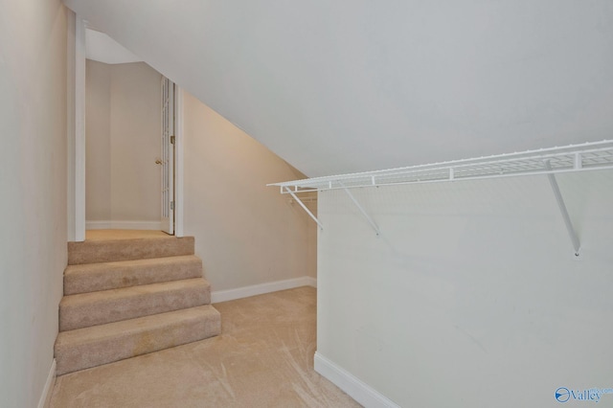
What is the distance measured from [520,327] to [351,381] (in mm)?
978

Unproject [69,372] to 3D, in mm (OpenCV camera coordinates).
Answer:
(-1461, 1036, 1969)

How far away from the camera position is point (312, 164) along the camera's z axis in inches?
70.1

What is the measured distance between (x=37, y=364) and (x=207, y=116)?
247 cm

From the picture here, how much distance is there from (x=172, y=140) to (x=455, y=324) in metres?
3.06

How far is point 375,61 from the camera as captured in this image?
3.30ft

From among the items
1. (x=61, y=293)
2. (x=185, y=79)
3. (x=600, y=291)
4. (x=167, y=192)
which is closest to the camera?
(x=600, y=291)

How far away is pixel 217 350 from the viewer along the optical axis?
2.29 metres

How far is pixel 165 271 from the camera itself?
9.13 feet

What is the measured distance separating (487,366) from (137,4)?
91.2 inches

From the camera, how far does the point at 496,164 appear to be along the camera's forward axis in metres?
0.99

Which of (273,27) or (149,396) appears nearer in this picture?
(273,27)

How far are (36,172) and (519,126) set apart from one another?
1.99 meters

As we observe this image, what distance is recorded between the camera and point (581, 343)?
0.95 m

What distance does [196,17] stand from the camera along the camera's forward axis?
4.68 ft

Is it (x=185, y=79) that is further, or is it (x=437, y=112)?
(x=185, y=79)

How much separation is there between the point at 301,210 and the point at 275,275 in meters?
0.87

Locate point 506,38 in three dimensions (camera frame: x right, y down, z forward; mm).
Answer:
(467, -387, 748)

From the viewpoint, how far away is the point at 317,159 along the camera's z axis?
5.57 ft

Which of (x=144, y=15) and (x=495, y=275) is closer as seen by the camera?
(x=495, y=275)

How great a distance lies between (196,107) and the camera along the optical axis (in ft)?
10.7

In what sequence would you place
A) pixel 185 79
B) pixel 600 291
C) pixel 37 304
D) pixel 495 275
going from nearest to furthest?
pixel 600 291, pixel 495 275, pixel 37 304, pixel 185 79

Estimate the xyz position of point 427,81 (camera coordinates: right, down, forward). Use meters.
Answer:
(0.36, -0.36, 0.95)
